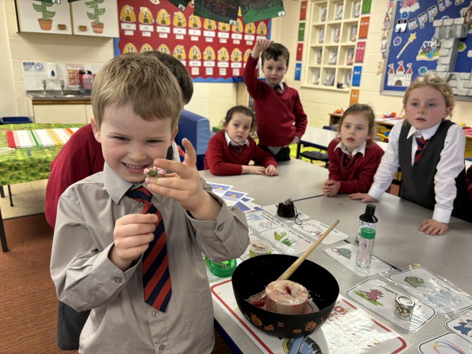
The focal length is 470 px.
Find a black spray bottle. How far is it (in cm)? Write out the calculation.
Pixel: (367, 220)
Edge pixels: (357, 241), (374, 204)
Span in the image = sqrt((374 - 357)^2 + (241 - 204)^2) = 41 px
True span ≈ 10.7 cm
Distance = focal length * true span / span in the image = 470 * 10.7 / 41 = 122.7 cm
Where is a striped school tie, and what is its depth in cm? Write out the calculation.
Pixel: (154, 256)
Edge pixels: (143, 187), (162, 311)
Span in the image = sqrt((162 - 143)^2 + (311 - 187)^2) = 125 px
True span ≈ 25.2 cm
Distance = focal length * true span / span in the image = 470 * 25.2 / 125 = 94.8 cm
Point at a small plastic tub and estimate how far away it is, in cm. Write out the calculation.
Pixel: (221, 267)
Edge pixels: (204, 263), (235, 268)
Span in the image = sqrt((235 - 204)^2 + (268 - 263)^2) = 31 px
True span ≈ 7.5 cm
Distance = focal length * true span / span in the image = 470 * 7.5 / 31 = 113.7 cm
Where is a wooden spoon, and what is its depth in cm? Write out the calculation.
Pixel: (298, 260)
Edge pixels: (252, 303), (338, 221)
Span in the image = sqrt((338 - 252)^2 + (303 - 221)^2) = 119 px
True span ≈ 26.0 cm
Distance = focal length * true span / span in the image = 470 * 26.0 / 119 = 102.7 cm
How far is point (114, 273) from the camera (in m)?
0.857
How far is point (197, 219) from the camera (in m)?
0.915
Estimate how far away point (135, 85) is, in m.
0.888
